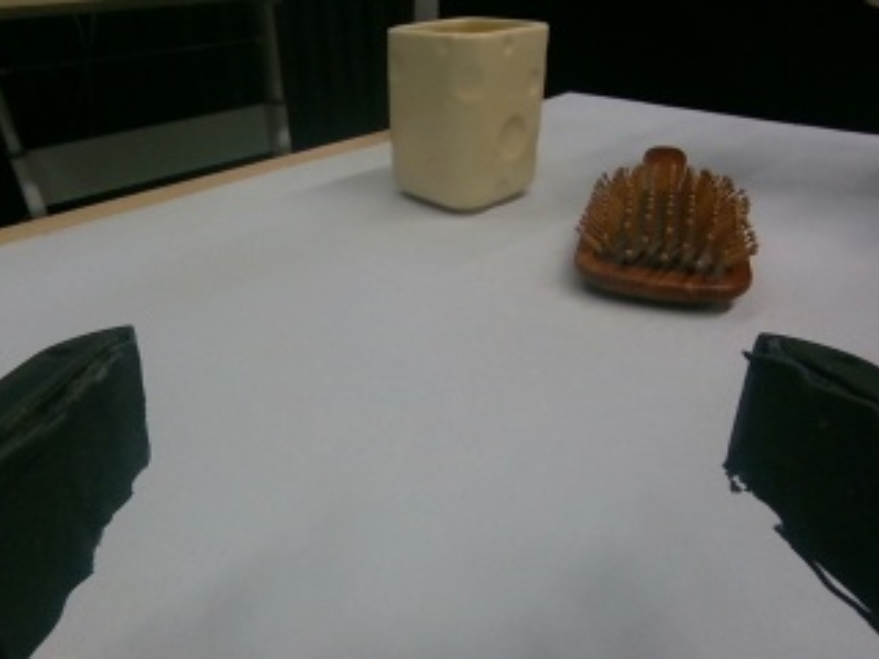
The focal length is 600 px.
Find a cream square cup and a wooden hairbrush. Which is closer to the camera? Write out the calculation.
Cream square cup: at (468, 61), depth ~ 34.9 cm
Wooden hairbrush: at (666, 248), depth ~ 28.7 cm
Compare the depths: 28.7 < 34.9
Closer: wooden hairbrush
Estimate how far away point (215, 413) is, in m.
0.238
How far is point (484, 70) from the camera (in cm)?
35.2
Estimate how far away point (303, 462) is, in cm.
21.2
